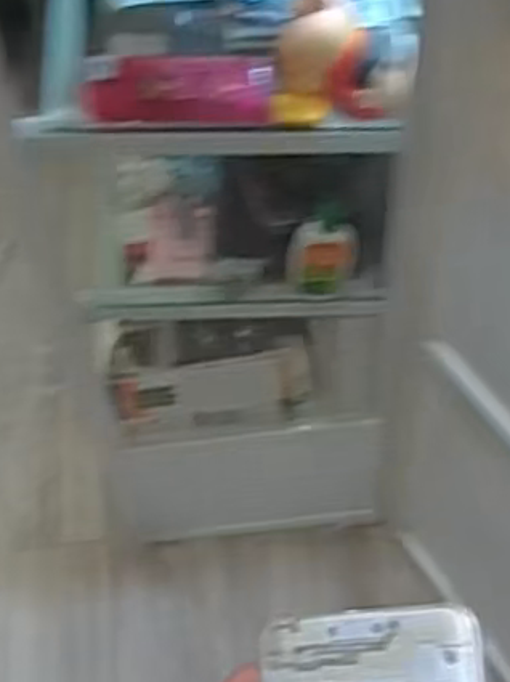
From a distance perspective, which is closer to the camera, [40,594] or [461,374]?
[461,374]

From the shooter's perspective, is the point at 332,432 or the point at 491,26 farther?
the point at 332,432

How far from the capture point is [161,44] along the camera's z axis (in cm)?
121.1

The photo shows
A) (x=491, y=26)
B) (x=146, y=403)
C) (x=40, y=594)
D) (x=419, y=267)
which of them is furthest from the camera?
(x=40, y=594)

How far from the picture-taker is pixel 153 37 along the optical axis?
3.963 feet

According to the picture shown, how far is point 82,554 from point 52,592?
68mm

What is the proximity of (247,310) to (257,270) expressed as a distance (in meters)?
0.12

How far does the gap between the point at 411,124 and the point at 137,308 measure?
0.39 metres

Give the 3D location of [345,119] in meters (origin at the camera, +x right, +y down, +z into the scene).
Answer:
(0.080, -0.195, 0.828)

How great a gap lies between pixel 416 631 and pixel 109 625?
125.3cm

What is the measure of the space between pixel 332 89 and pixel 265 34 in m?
0.08

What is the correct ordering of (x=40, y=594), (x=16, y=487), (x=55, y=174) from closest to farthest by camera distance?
(x=40, y=594), (x=16, y=487), (x=55, y=174)

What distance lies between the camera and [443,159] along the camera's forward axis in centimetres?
81.9

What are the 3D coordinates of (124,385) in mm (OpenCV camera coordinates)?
(-161, 53, 1183)

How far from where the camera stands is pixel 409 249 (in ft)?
3.14

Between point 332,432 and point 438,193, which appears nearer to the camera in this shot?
point 438,193

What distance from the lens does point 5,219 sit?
5.902 feet

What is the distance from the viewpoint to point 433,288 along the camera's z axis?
97.6cm

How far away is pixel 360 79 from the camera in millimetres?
818

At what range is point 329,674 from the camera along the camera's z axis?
0.903ft

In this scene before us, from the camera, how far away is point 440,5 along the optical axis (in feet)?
2.29

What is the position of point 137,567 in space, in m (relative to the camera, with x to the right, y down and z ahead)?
(-0.176, 0.332, 1.462)

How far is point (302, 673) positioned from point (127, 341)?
3.310ft
